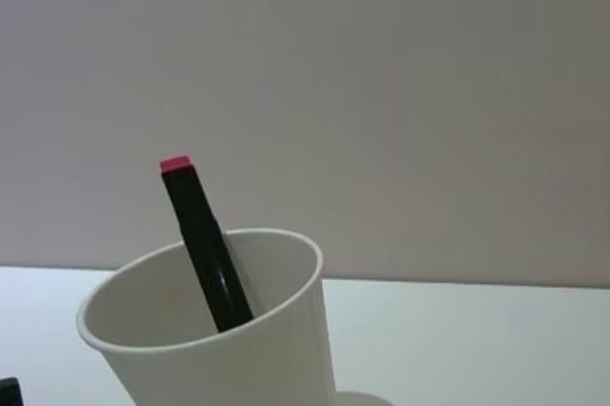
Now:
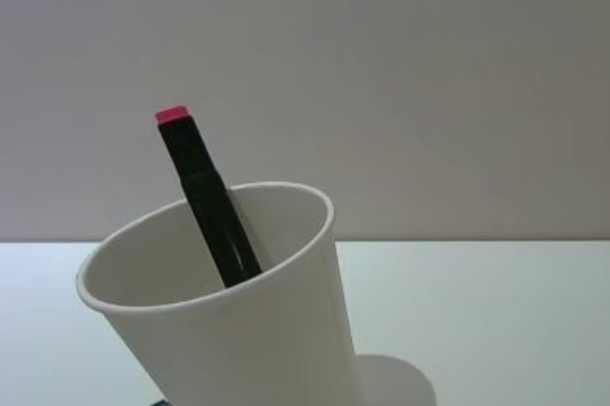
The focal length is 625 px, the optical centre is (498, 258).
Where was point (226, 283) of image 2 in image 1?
[219, 325]
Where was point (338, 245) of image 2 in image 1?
[324, 286]
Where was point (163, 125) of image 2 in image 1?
[166, 173]
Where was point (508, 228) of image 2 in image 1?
[487, 272]
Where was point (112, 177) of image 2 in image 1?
[106, 207]
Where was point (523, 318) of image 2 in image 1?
[498, 360]
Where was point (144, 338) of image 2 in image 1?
[140, 377]
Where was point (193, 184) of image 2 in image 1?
[192, 229]
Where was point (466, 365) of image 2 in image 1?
[441, 404]
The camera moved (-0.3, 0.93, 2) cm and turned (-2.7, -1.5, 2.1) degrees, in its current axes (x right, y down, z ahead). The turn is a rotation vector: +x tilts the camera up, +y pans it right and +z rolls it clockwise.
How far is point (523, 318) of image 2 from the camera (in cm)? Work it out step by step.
Same point in image 1: (498, 360)
Lens distortion: small
Corrected for the turn = (498, 360) rotated by (2.7, 1.5, -2.1) degrees = (517, 330)
Parallax in y = 330 − 318 = 12 px
Pixels from centre = 330 − 258 = 72 px
Depth = (focal length × move down − pixels from centre × move ahead) ÷ parallax = (625 × 0.93 − 72 × 2) ÷ 12 = (581.25 − 144) ÷ 12 = 437.25 ÷ 12 = 36.4 cm
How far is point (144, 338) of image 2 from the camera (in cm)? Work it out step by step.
Same point in image 1: (140, 377)
Lens distortion: small
Corrected for the turn = (140, 377) rotated by (2.7, 1.5, -2.1) degrees = (168, 358)
Parallax in x = 168 − 144 = 24 px
Pixels from centre = 168 − 498 = -330 px
Depth = (focal length × move right − pixels from centre × move ahead) ÷ parallax = (625 × (-0.3) − (-330) × 2) ÷ 24 = (-187.5 − (-660)) ÷ 24 = 472.5 ÷ 24 = 19.7 cm
